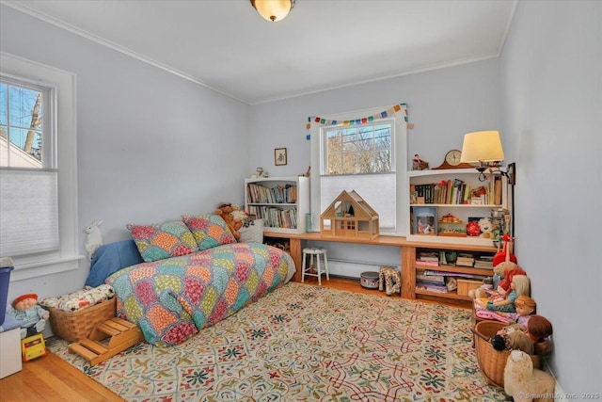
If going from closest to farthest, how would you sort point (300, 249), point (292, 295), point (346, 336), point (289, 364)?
point (289, 364) → point (346, 336) → point (292, 295) → point (300, 249)

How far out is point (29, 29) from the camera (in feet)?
7.34

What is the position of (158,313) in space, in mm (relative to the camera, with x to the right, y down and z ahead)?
(-1066, 845, 2174)

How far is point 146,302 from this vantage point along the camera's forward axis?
222 centimetres

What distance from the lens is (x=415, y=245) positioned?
3064mm

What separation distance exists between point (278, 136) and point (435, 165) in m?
2.19

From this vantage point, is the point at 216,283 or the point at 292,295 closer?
the point at 216,283

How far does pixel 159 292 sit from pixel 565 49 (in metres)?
2.78

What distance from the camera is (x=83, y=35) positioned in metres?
2.55

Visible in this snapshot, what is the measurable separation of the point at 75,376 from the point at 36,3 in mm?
2644

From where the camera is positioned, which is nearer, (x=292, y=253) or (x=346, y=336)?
(x=346, y=336)

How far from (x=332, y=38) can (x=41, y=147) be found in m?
2.64

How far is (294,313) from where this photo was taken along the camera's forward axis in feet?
8.96

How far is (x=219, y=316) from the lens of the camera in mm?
2551

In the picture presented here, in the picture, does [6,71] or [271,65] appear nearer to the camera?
[6,71]

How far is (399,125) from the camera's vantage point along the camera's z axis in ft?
11.5

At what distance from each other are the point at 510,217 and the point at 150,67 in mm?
3853

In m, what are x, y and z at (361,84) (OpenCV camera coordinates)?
(0.78, -1.51, 3.75)

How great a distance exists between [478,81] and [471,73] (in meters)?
0.11

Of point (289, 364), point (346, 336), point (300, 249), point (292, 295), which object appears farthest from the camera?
point (300, 249)

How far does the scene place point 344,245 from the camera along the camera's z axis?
3887mm

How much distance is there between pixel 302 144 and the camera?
4.13m

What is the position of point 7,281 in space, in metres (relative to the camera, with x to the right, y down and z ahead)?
(-1.83, 0.50, 1.81)
